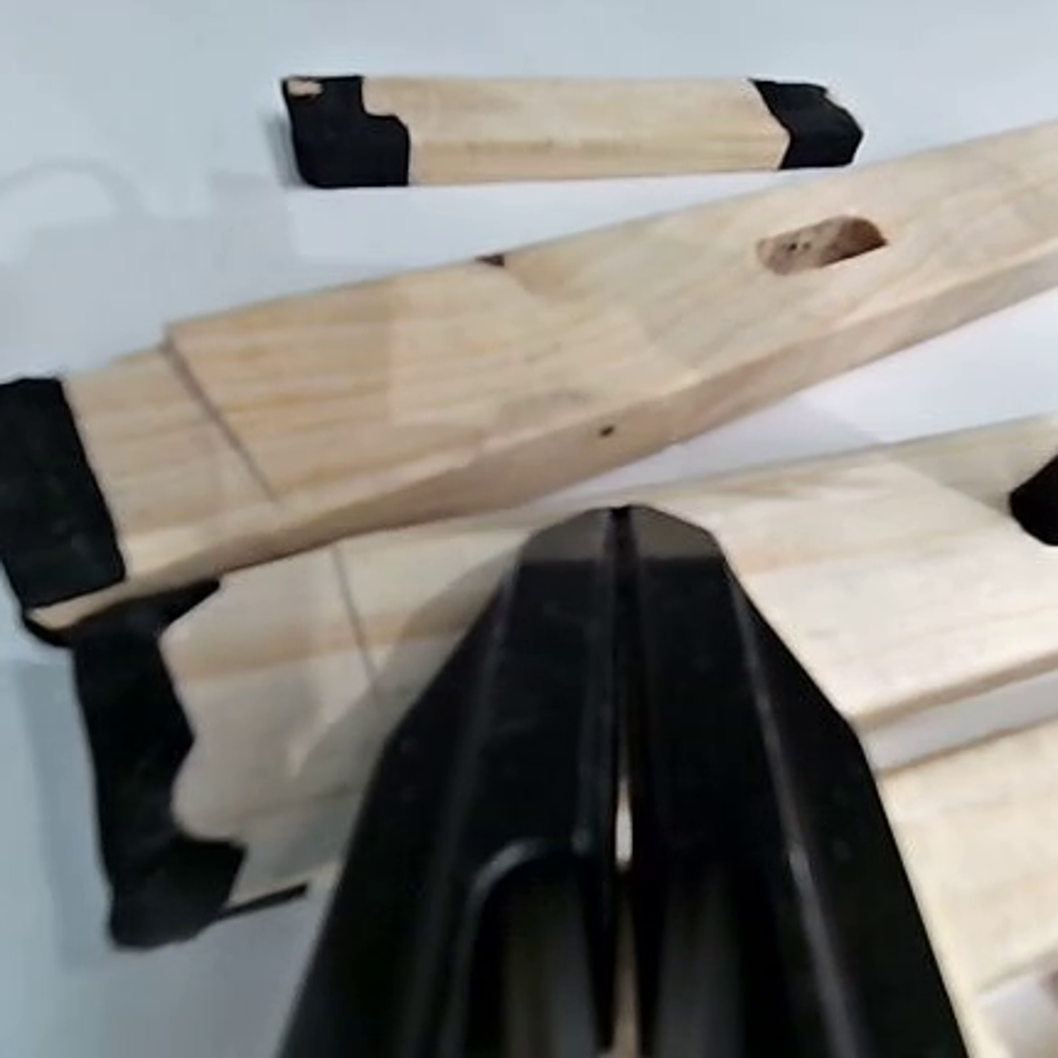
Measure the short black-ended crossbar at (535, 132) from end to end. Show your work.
Real size ≈ 13.7 cm
Endpoints: (289, 132), (862, 132)
Apparent size = 862 - 289 = 573 px
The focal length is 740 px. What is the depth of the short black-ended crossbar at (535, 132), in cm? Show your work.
Distance from the camera = focal length * real size / apparent size = 740 * 13.7 / 573 = 17.7 cm
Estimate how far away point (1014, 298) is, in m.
0.170
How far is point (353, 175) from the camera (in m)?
0.155
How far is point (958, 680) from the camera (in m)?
0.098
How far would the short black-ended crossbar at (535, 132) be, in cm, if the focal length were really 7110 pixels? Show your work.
Distance from the camera = focal length * real size / apparent size = 7110 * 13.7 / 573 = 170.0 cm
